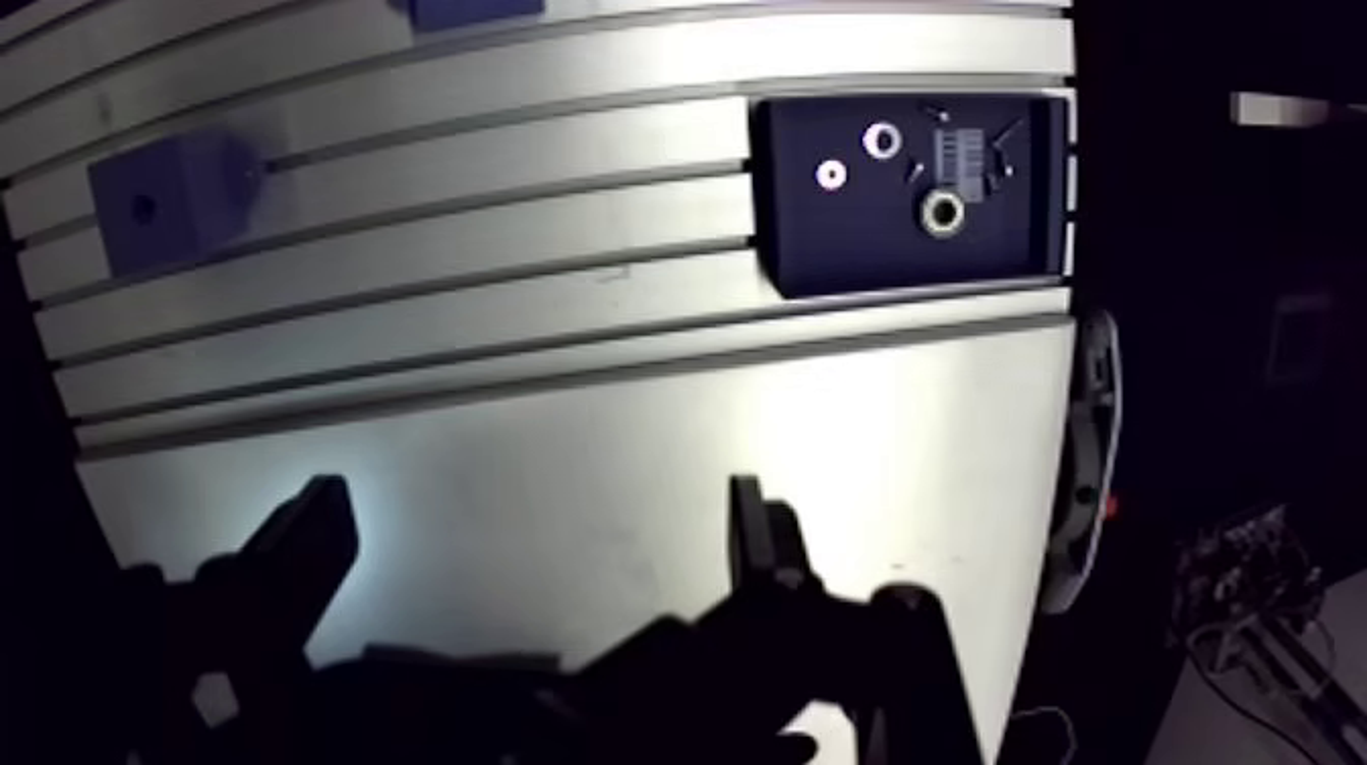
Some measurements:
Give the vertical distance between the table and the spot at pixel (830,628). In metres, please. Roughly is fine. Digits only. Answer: 0.39
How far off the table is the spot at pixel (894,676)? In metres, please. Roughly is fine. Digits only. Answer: 0.41
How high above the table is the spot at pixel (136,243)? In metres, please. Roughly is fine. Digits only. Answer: 0.07
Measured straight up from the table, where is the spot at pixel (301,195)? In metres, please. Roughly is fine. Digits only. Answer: 0.00
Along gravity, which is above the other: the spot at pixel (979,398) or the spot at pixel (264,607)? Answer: spot at pixel (264,607)
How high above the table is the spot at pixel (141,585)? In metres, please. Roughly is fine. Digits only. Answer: 0.39
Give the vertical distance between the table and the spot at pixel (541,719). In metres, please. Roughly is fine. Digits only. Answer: 0.42
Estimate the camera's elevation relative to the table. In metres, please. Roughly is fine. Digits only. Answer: 0.49
